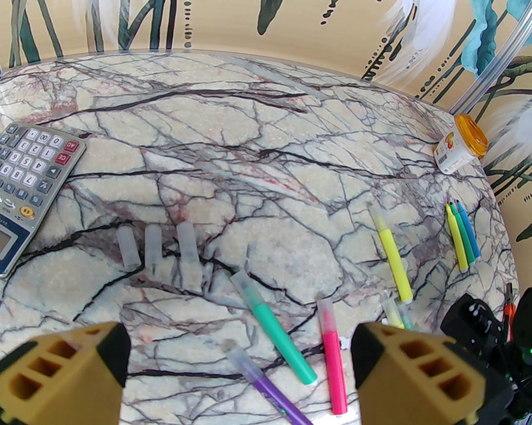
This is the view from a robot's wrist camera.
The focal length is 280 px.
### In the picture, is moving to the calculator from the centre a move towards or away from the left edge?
Towards.

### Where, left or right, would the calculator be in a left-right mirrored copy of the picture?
Right.

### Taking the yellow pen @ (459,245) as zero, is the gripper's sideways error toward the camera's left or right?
Left.

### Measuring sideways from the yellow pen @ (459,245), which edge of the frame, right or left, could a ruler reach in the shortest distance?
Right.

